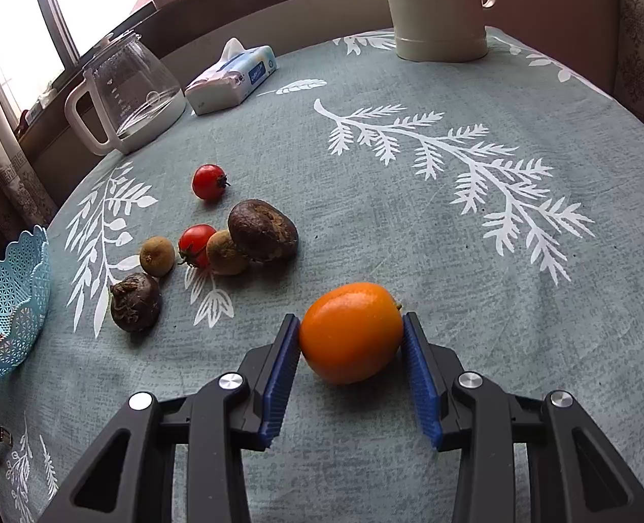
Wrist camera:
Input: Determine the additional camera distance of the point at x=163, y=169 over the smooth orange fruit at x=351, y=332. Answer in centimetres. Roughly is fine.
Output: 21 cm
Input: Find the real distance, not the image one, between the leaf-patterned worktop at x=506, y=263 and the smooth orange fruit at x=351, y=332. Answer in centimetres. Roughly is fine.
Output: 8 cm
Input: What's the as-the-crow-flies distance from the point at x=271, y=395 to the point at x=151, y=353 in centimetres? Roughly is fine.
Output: 13 cm
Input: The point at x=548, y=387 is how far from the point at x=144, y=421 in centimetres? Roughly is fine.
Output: 14 cm
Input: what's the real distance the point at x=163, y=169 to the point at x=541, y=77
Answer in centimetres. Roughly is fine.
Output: 42 cm
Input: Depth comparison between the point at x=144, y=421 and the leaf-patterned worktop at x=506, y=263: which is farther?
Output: the leaf-patterned worktop at x=506, y=263
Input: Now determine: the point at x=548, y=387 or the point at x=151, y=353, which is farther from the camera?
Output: the point at x=151, y=353
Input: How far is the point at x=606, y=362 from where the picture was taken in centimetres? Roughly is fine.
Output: 8 cm
